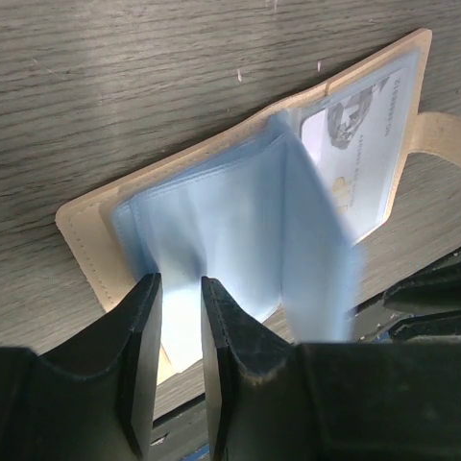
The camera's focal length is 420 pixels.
Q: sideways offset the tan card holder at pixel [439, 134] vs gripper
A: 122mm right
Q: Given the gripper's current pointing direction, how far ahead of the fingertips is the tan card holder?
A: 77mm
